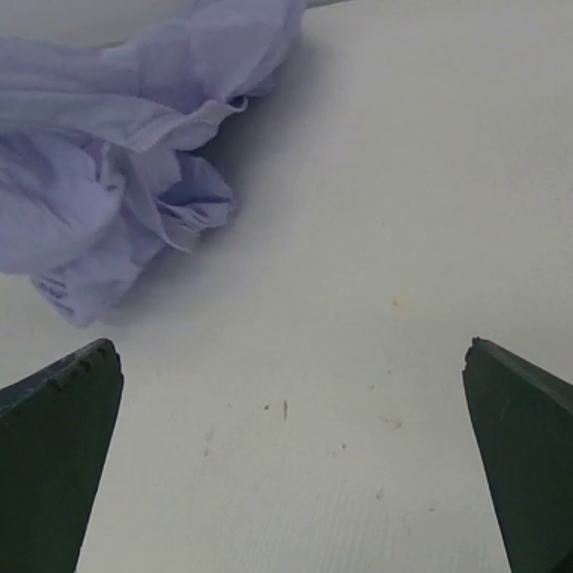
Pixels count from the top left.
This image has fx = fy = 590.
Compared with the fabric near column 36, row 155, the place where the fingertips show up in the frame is lower.
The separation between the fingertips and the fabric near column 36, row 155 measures 15 inches.
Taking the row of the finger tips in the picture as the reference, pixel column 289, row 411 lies below it.
